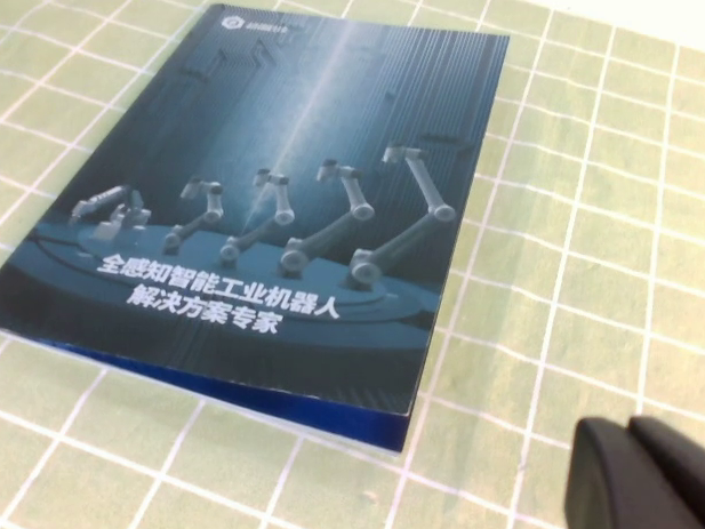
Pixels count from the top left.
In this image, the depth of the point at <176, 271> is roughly 33.7 centimetres.
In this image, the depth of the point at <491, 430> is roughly 31.9 centimetres.
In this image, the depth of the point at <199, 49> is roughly 45.5 centimetres.
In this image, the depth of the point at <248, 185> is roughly 37.9 centimetres.
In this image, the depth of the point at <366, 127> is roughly 41.9 centimetres.
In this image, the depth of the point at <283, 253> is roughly 34.9 centimetres.
